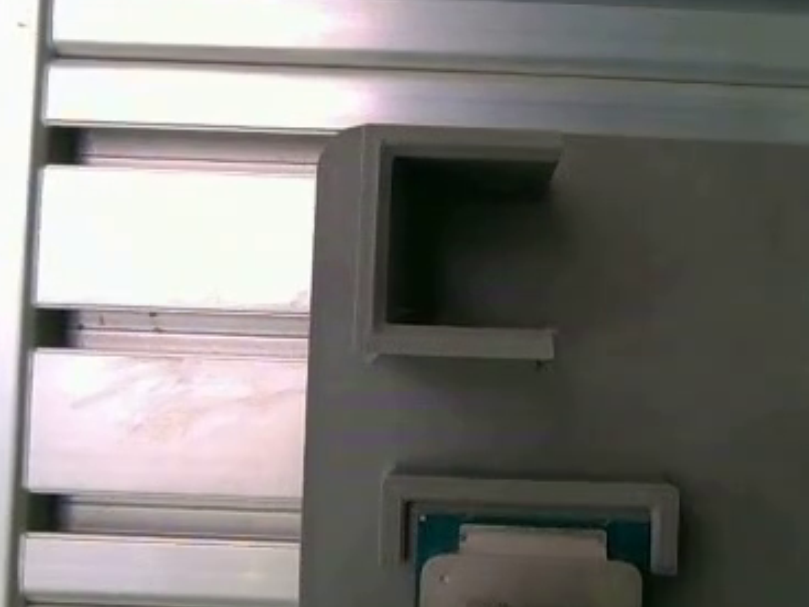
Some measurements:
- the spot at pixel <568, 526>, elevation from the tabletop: 2 centimeters
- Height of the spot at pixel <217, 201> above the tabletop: 0 centimeters
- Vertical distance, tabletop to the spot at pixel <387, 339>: 5 centimeters
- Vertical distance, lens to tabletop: 19 centimeters
